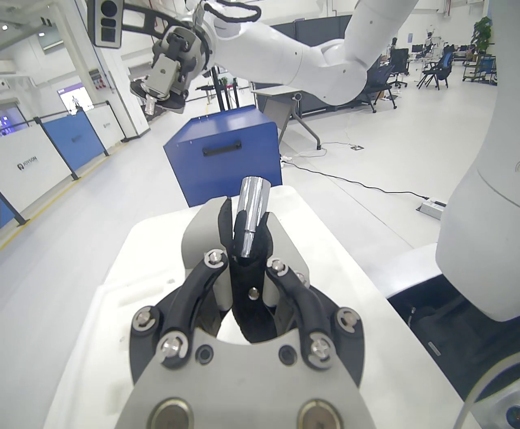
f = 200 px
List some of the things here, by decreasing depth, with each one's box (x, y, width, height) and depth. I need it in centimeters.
- white partition panel: [85, 105, 39, 44]; 470.6 cm
- black office chair: [388, 48, 21, 41]; 421.2 cm
- black office chair: [417, 52, 36, 38]; 400.6 cm
- blue partition panel: [43, 112, 61, 59]; 371.7 cm
- black office chair: [362, 65, 35, 48]; 362.0 cm
- dark gray partition screen: [255, 15, 96, 100]; 318.1 cm
- white power strip: [417, 199, 29, 21]; 124.7 cm
- blue metal box: [164, 106, 118, 101]; 70.3 cm

